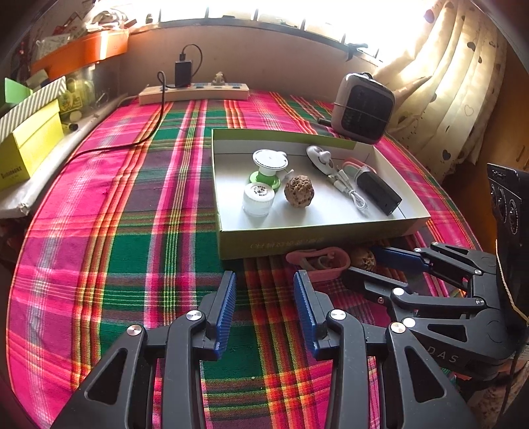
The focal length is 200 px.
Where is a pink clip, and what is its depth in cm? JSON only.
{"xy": [335, 258], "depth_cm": 15.3}
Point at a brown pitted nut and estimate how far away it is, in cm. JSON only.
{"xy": [298, 188], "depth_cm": 17.7}
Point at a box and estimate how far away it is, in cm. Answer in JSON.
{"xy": [311, 228], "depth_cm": 13.7}
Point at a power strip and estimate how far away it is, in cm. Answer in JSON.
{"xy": [199, 91], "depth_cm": 35.7}
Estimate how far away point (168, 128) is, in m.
0.268
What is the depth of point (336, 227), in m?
0.145
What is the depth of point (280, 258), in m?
0.161
